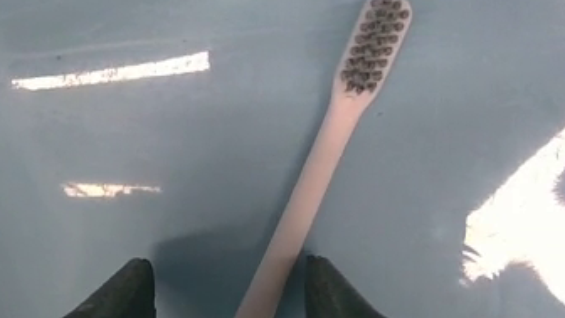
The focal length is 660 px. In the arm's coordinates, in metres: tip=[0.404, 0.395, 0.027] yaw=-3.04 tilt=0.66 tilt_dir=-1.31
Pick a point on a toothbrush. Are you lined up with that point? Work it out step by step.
Toothbrush: at (293, 236)
Going straight down, the gripper lands at: (233, 266)
Error right in the image ≈ 0.014 m
Error up in the image ≈ 0.008 m
Image right, in the arm's axes = (cos(yaw), sin(yaw)) = (cos(-3.04), sin(-3.04)) = (-0.995, -0.101)
Image up, in the arm's axes = (-sin(yaw), cos(yaw)) = (0.101, -0.995)
Move = error right * image right + error up * image up = 0.014 * (-0.995, -0.101) + 0.008 * (0.101, -0.995) = (-0.013, -0.009) m
Goal = tip + move = (0.404, 0.395) + (-0.013, -0.009) = (0.391, 0.386) m
Length of the move = sqrt((-0.013)^2 + (-0.009)^2) = 0.016 m
Lined up (within 0.02 m)? 0.016 < 0.02, so yes
